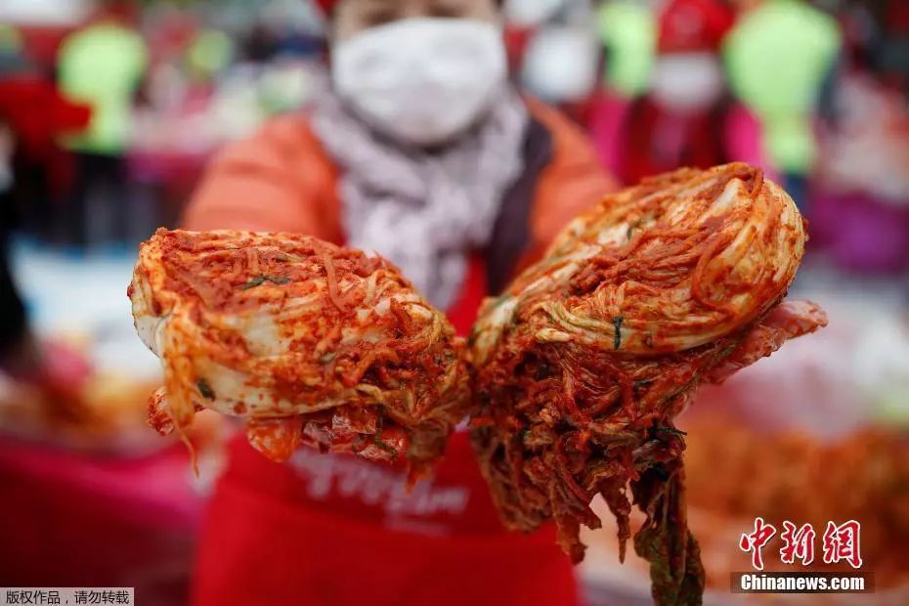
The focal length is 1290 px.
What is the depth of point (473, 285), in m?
1.151
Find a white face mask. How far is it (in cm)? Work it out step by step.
Position in the image: (421, 76)
Edge pixels: (335, 84), (505, 68)
Size in the image = √((505 − 335)² + (84 − 68)²) = 171 px
Physical size ≈ 14.9 cm
Distance from the camera = focal length × physical size ÷ size in the image = 1290 × 14.9 ÷ 171 = 112.4 cm
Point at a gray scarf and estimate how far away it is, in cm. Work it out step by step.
Position in the image: (423, 191)
Edge pixels: (341, 183), (501, 198)
Size in the image = √((501 − 341)² + (198 − 183)²) = 161 px
Physical size ≈ 14.1 cm
Distance from the camera = focal length × physical size ÷ size in the image = 1290 × 14.1 ÷ 161 = 113.0 cm
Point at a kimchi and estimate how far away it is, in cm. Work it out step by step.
Position in the image: (298, 346)
Edge pixels: (131, 284), (468, 405)
Size in the image = √((468 − 131)² + (405 − 284)²) = 358 px
Physical size ≈ 23.8 cm
Distance from the camera = focal length × physical size ÷ size in the image = 1290 × 23.8 ÷ 358 = 85.8 cm
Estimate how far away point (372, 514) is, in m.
1.150
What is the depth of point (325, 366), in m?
0.852
